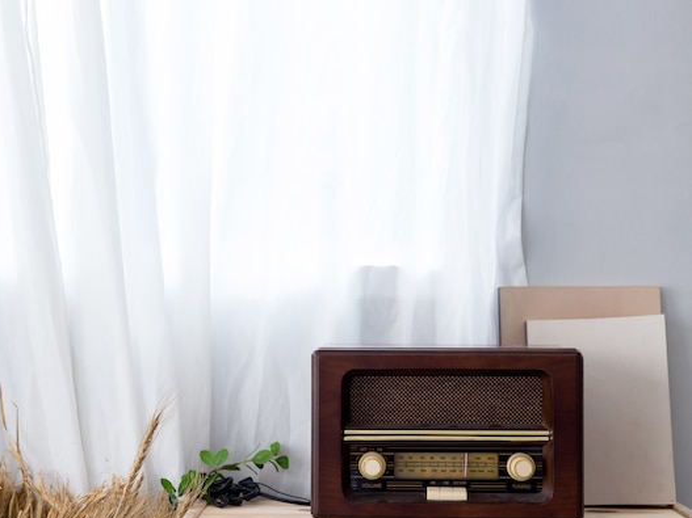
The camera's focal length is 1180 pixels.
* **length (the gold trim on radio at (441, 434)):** 24 cm.
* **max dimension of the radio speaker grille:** 23 cm.
